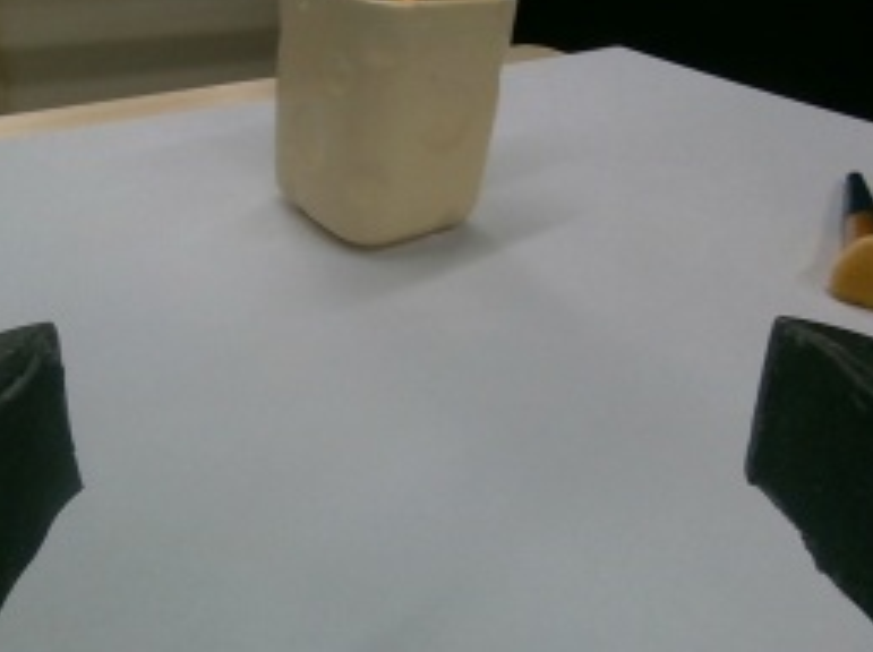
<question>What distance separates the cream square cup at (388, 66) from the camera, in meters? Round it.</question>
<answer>roughly 0.28 m</answer>
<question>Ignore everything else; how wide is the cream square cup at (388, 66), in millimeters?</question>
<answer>roughly 99 mm</answer>
